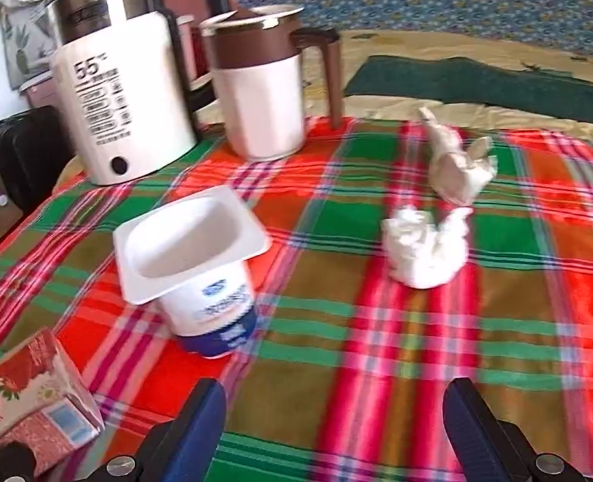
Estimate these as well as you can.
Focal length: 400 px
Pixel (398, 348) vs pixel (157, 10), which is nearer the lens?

pixel (398, 348)

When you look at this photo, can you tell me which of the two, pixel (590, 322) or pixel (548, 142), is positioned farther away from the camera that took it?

pixel (548, 142)

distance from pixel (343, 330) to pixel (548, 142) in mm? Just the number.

316

